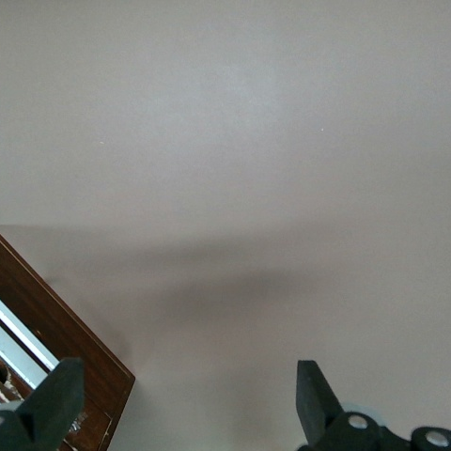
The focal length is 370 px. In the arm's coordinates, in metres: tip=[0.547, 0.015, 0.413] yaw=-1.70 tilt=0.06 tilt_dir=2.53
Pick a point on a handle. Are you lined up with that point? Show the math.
Handle: at (4, 334)
Spot straight below the gripper: (211, 207)
Error right in the picture ~ -0.252 m
Error up in the picture ~ -0.130 m
Picture right, in the arm's axes = (cos(yaw), sin(yaw)) = (cos(-1.70), sin(-1.70)) = (-0.129, -0.992)
Picture up, in the arm's axes = (-sin(yaw), cos(yaw)) = (0.992, -0.129)
Move = error right * picture right + error up * picture up = -0.252 * (-0.129, -0.992) + (-0.130) * (0.992, -0.129) = (-0.096, 0.267) m
Goal = tip + move = (0.547, 0.015) + (-0.096, 0.267) = (0.451, 0.282) m
Distance to move = sqrt((-0.096)**2 + 0.267**2) = 0.284 m
Lined up (within 0.02 m)? 0.284 >= 0.02, so no
